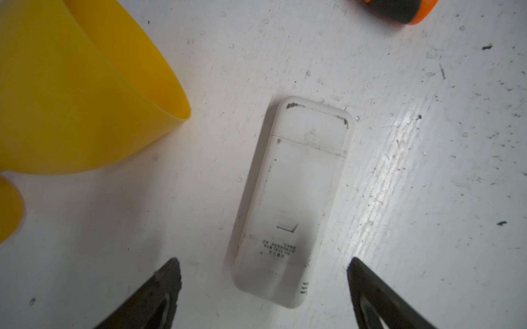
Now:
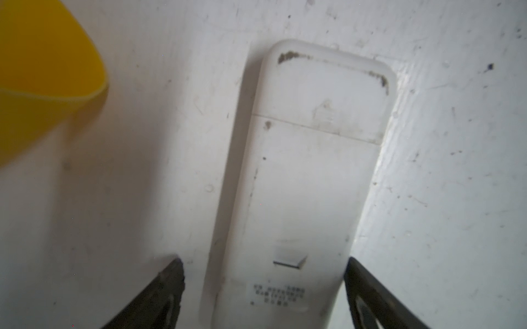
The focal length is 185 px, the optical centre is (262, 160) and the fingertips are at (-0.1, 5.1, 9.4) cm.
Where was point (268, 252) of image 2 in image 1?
[273, 218]
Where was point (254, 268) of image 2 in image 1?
[264, 229]
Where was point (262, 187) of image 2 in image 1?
[273, 177]
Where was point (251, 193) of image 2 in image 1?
[266, 179]
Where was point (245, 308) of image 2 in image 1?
[256, 255]
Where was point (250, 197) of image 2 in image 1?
[265, 182]
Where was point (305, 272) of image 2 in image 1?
[296, 234]
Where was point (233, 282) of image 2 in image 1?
[250, 237]
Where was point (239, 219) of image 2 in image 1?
[258, 195]
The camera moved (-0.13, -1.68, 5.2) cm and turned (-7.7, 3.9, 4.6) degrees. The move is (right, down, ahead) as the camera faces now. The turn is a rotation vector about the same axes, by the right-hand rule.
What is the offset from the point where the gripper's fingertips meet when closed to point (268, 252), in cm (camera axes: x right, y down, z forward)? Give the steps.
Same point in image 1: (273, 218)
Lens distortion: small
Corrected for the turn = (273, 218) rotated by (7.7, -3.9, -4.6) degrees = (264, 191)
Disparity in y = 191 - 252 = -61 px
Pixels from centre = 191 - 160 = 31 px
Depth = (focal length * move down - pixels from centre * move ahead) / disparity = (185 * (-1.68) - 31 * 5.2) / (-61) = (-310.8 - 161.2) / (-61) = -472 / (-61) = 7.7 cm
Right of the camera: about 0.2 cm
Down from the camera: about 3.6 cm
From the fingertips = (right, down, depth) - fingertips = (0.2, 3.6, 7.7) - (-0.1, 5.1, 9.4) = (0.3, -1.5, -1.7) cm
Is that point where the fingertips would close? no
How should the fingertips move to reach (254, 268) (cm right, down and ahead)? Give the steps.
Same point in image 1: (264, 229)
Lens distortion: small
Corrected for the turn = (264, 229) rotated by (7.7, -3.9, -4.6) degrees = (256, 202)
Disparity in y = 202 - 268 = -66 px
Pixels from centre = 202 - 160 = 42 px
Depth = (focal length * move down - pixels from centre * move ahead) / disparity = (185 * (-1.68) - 42 * 5.2) / (-66) = (-310.8 - 218.4) / (-66) = -529.2 / (-66) = 8.0 cm
Right of the camera: about -0.3 cm
Down from the camera: about 4.4 cm
From the fingertips = (right, down, depth) - fingertips = (-0.3, 4.4, 8.0) - (-0.1, 5.1, 9.4) = (-0.2, -0.7, -1.4) cm
Is that point where the fingertips would close? maybe
